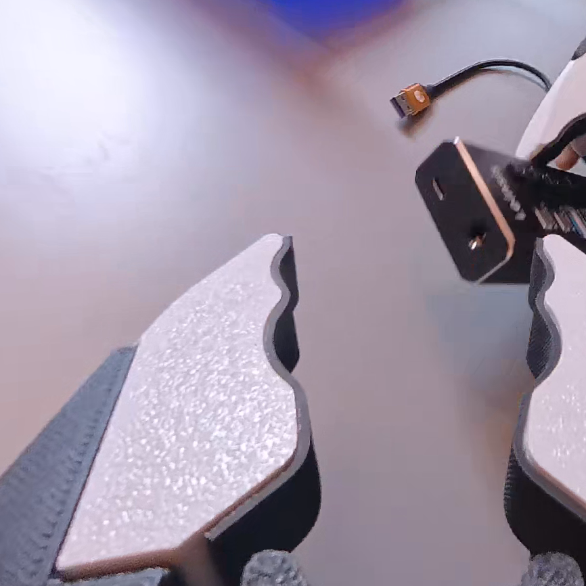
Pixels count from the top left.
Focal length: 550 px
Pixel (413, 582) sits sixteen centimetres from the camera.
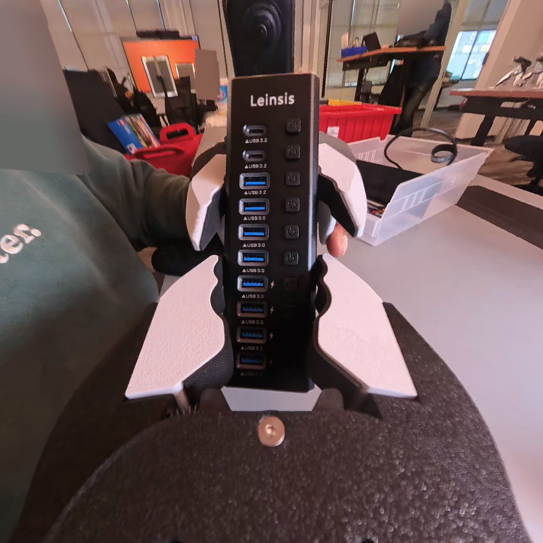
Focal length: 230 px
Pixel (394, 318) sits eight centimetres from the camera.
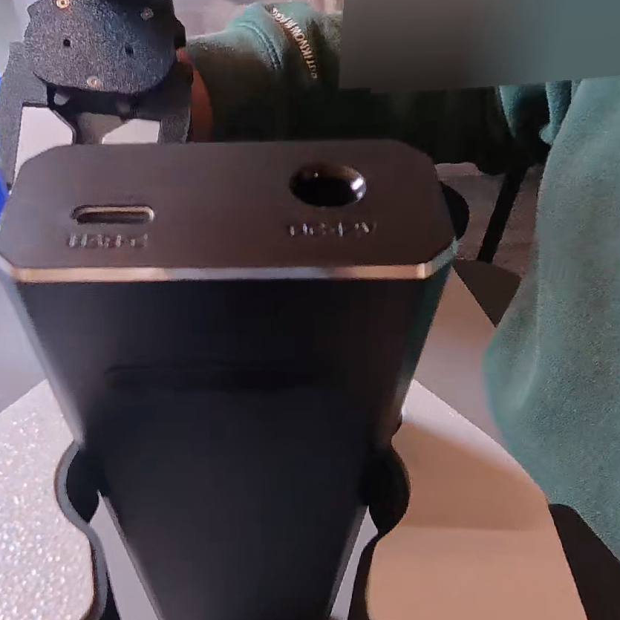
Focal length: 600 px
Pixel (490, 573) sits eight centimetres from the camera.
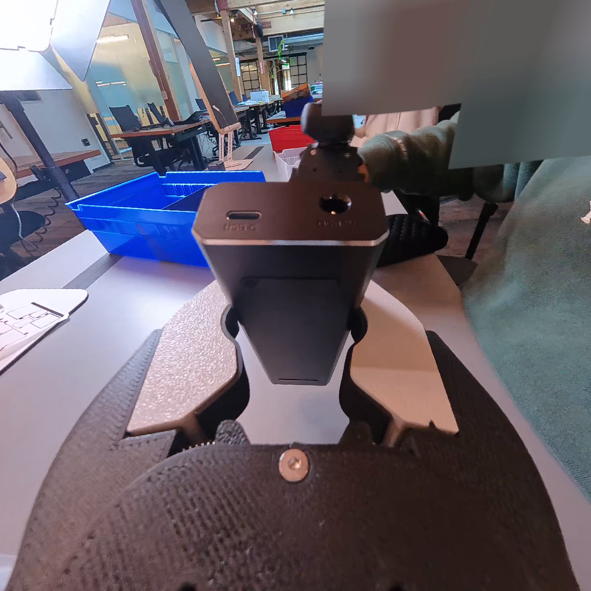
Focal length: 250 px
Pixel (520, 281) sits twenty-two centimetres from the camera.
